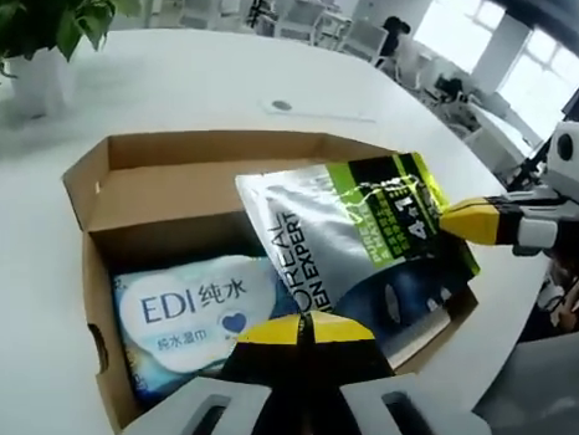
[request] What is the distance between the camera and point (436,95)? Measure in centimetres. Number only.
[reply] 372.6
[request] Tell me if point (195,137) is farther away than point (515,279).
[reply] No
[request] When you look at this photo, can you tell me which of the two, point (404,9) or point (272,119), is positioned farther away from the camera that took it?
[reply] point (404,9)
[request] how far away is point (483,293) from the camera in this shot
Measure in centimetres. Number only.
[reply] 33.2
[request] Depth to point (259,56), please. Measure in centimetres. Number only.
[reply] 66.4
[request] Report the point-to-point distance between point (436,95) and point (483,293). Measure in centimetres. Number only.
[reply] 464.9
[request] What's the spatial distance between point (404,9) and point (515,279)? Measure in centimetres. Number only.
[reply] 608.4
